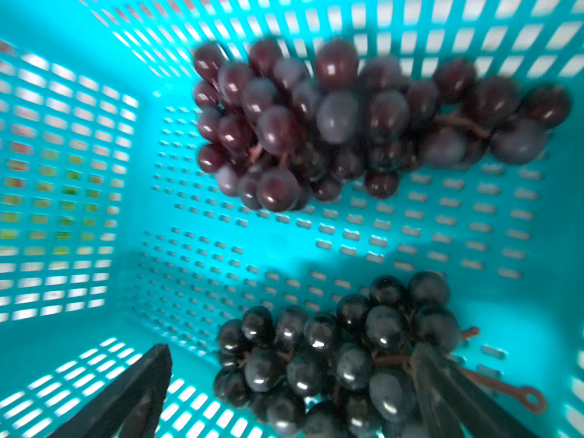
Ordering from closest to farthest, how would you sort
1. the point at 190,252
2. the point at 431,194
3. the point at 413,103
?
the point at 413,103 → the point at 431,194 → the point at 190,252

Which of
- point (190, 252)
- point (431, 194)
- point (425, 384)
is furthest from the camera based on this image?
point (190, 252)

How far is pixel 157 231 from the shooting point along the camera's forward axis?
20.8 cm

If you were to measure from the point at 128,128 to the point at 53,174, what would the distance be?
2.50 inches

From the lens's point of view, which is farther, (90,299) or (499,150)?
(90,299)

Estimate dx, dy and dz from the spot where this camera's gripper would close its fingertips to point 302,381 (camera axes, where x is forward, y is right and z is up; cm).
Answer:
(2.0, 0.4, -2.1)

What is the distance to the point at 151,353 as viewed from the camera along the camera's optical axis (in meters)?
0.086

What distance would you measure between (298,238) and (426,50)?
0.368 feet

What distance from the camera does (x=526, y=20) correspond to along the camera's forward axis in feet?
0.305

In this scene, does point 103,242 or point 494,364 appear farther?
point 103,242

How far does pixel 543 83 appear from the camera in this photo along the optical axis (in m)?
0.111

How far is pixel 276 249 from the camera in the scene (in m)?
0.166

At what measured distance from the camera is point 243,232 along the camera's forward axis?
6.93 inches

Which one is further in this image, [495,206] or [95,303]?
[95,303]

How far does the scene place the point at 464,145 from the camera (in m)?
0.109

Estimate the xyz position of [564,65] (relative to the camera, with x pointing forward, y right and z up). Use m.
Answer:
(0.104, 0.115, 0.061)

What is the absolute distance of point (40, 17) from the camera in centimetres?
14.7

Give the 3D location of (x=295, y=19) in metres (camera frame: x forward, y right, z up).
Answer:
(0.114, 0.001, 0.087)

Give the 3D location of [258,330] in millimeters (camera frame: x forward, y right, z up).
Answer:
(142, -19, -60)

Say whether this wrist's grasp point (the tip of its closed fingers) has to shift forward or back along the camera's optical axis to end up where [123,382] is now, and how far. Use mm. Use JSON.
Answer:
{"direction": "back", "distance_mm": 22}

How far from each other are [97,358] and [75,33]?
8.24 inches

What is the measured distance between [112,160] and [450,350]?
260 mm

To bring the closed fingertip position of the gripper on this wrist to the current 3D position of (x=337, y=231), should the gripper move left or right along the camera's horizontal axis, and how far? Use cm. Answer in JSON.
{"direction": "right", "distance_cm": 2.7}

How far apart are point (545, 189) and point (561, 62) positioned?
5.0cm

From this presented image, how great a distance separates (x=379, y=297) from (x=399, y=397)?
0.130 ft

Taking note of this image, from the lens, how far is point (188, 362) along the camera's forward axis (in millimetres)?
180

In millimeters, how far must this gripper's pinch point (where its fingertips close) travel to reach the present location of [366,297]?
56
